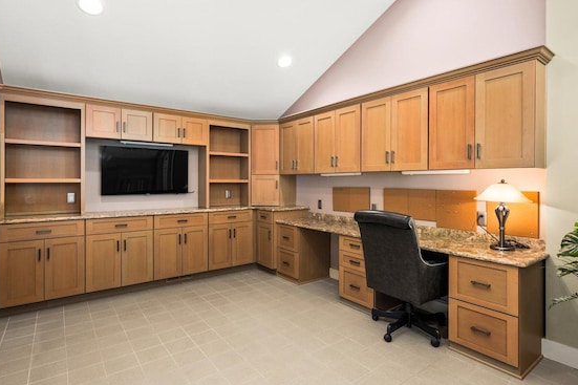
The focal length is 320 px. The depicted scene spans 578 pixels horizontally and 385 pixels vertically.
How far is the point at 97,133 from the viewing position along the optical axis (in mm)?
3806

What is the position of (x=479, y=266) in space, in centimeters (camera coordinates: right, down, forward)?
(140, 55, 237)

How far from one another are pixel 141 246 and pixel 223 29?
8.72 feet

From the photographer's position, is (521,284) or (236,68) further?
(236,68)

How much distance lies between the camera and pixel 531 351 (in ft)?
7.55

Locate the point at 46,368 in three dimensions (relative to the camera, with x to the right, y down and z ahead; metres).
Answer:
(-1.71, 1.24, 2.32)

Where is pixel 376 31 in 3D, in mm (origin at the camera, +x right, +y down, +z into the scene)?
(1033, -1903, 3812)

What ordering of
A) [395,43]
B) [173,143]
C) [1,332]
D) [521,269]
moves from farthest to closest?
[173,143]
[395,43]
[1,332]
[521,269]

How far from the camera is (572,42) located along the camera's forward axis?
2.29 metres

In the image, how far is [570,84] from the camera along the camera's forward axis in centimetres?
229

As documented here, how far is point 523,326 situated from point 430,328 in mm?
670

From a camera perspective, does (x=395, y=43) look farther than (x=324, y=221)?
No

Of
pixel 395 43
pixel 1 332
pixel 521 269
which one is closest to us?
pixel 521 269

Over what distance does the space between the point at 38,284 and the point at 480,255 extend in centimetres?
409

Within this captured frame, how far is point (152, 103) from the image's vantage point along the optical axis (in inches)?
169

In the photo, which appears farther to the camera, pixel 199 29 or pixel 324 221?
pixel 324 221

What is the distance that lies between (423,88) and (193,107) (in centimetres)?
309

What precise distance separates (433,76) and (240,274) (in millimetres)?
3483

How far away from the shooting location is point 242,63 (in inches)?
159

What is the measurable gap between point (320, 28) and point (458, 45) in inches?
60.7

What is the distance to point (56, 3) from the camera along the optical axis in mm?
2803

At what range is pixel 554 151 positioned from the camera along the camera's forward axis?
2.37 meters

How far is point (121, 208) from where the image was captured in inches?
168
